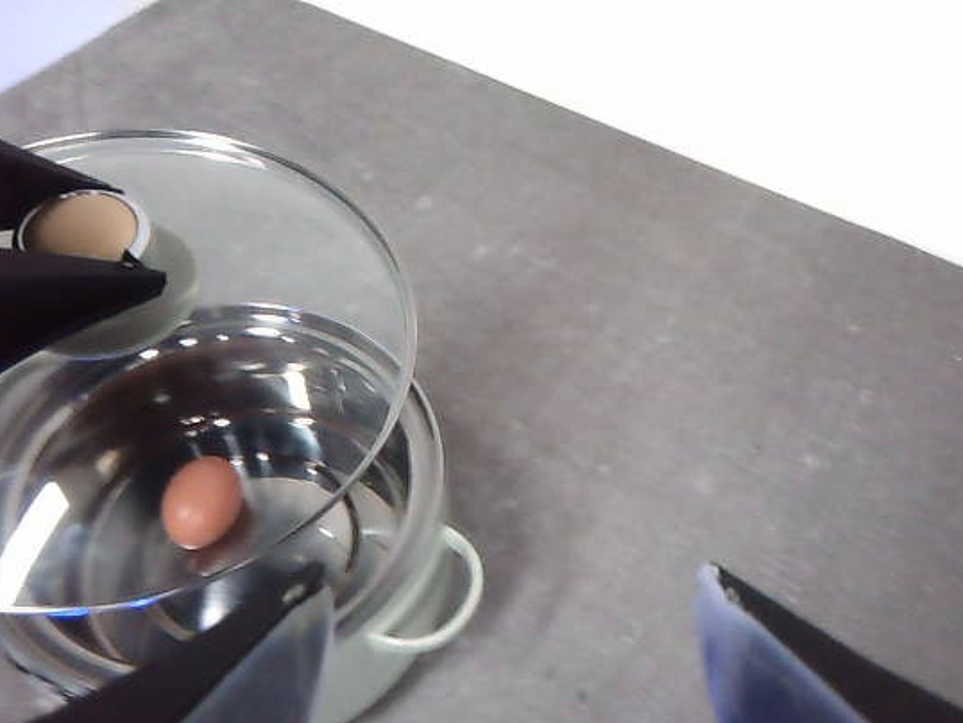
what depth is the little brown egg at 18.2 in
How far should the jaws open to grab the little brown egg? 2.0 in
